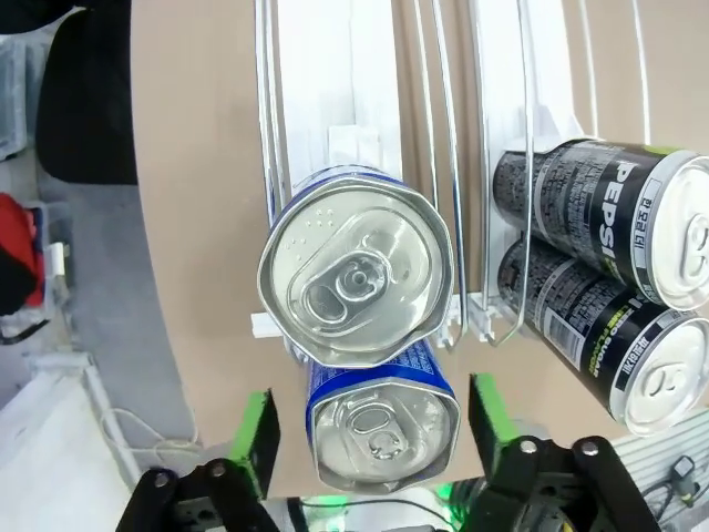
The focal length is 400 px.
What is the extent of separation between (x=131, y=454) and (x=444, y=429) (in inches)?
66.69

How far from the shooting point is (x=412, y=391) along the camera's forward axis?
0.113 m

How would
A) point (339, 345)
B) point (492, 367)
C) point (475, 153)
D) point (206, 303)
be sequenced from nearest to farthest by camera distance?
point (339, 345) < point (475, 153) < point (206, 303) < point (492, 367)

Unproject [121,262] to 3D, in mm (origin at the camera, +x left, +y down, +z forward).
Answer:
(768, -77, 1120)

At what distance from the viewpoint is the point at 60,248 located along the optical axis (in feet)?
3.243

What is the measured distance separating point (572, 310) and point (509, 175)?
3.46 inches

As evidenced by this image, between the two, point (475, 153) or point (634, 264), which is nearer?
point (634, 264)

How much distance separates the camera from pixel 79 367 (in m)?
1.211

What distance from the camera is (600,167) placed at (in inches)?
5.13

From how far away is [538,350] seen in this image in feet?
0.920

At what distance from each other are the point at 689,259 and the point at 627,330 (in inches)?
1.43

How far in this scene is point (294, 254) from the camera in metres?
0.098

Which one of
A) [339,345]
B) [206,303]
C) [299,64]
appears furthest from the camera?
[206,303]

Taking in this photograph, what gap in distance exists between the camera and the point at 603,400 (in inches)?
5.34

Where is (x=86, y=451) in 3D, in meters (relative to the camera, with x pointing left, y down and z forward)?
(1.019, 0.612, 1.150)

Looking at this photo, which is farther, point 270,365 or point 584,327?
point 270,365

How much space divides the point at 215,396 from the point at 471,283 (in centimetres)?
19.8

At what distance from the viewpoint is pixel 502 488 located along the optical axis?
0.270ft

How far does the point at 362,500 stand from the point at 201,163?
43.3 centimetres

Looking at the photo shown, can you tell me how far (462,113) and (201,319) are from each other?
212mm

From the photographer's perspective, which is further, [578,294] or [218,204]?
[218,204]

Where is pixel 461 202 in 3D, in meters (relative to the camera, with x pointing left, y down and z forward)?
(-0.061, -0.051, 0.237)

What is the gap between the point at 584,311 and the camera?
0.503 ft
